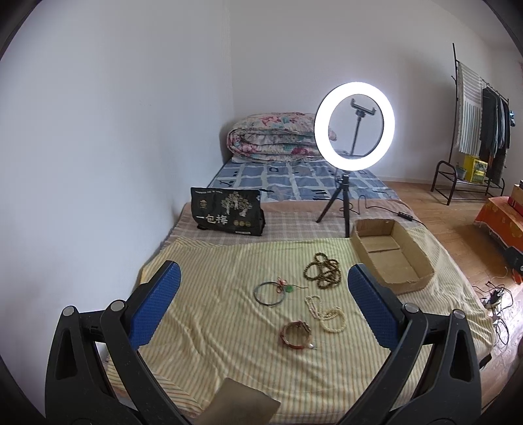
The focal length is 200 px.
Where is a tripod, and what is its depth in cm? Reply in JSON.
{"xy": [362, 112], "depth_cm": 44.3}
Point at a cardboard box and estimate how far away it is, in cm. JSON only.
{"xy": [384, 245], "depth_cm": 53.7}
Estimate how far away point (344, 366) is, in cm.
25.8
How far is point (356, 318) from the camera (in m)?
0.349
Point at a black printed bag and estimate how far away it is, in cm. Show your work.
Location: (226, 210)
Edge pixels: (227, 232), (229, 189)
Apparent size = √((229 - 227)² + (232 - 189)²) = 43 px
Physical size ≈ 14.0 cm
Distance from the camera = focal length × physical size / apparent size = 200 × 14.0 / 43 = 65.1 cm
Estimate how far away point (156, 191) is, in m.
0.577
